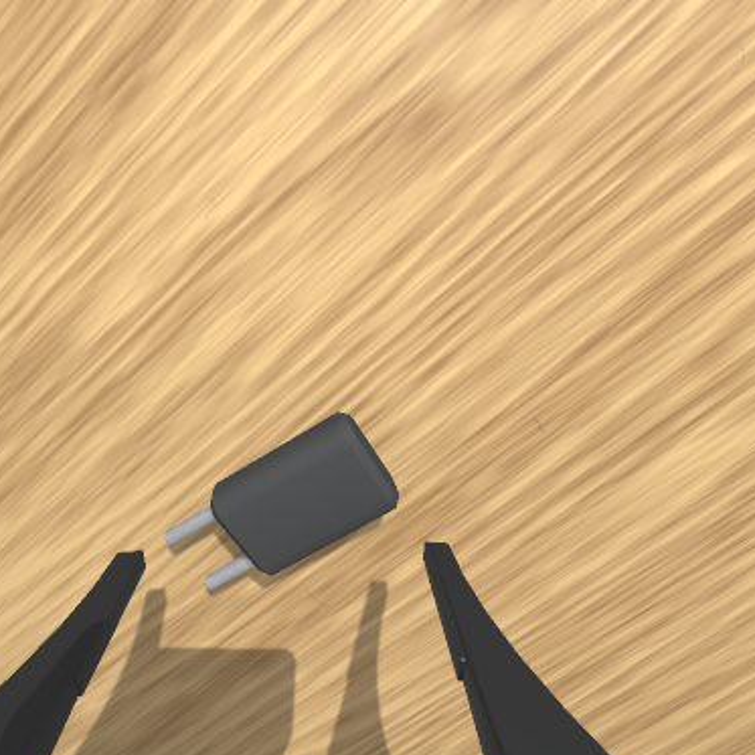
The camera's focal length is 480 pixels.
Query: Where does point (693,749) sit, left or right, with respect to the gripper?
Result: right
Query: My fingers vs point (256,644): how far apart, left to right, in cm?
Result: left by 1.5
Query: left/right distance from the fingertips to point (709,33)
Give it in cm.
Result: right by 9.9
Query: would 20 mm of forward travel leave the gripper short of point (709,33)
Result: Yes.
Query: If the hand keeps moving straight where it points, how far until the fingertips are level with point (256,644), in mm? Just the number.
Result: 33
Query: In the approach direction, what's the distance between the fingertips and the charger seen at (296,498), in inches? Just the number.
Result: 0.7
